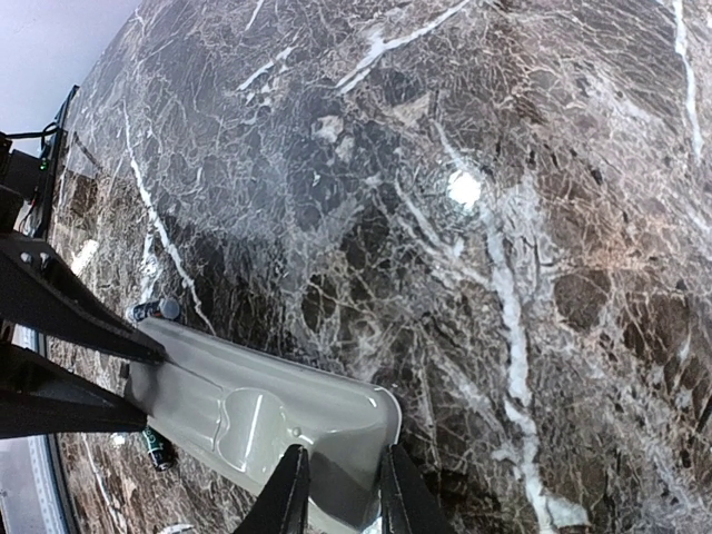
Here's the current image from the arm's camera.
[request] At what distance from the camera does the spot at pixel (91, 53) appear in metres?
[reply] 0.463 meters.
[request] Between the remote control @ (256, 412) and the spot at pixel (297, 181), how much farther out is the latter in metres?
[reply] 0.042 meters.
[request] distance from camera to the spot at pixel (288, 67) in metres?
[reply] 0.171 meters.
[request] Determine whether the spot at pixel (267, 104) is positioned at a distance of less than 0.09 meters from the camera. Answer yes or no.
[reply] No.
[request] camera to the spot at pixel (395, 162) distance pls
In metres, please.
[reply] 0.127 meters.
[request] I'd like to know the distance between the spot at pixel (594, 393) and the remote control @ (256, 412). In metres, please.
[reply] 0.096 meters.
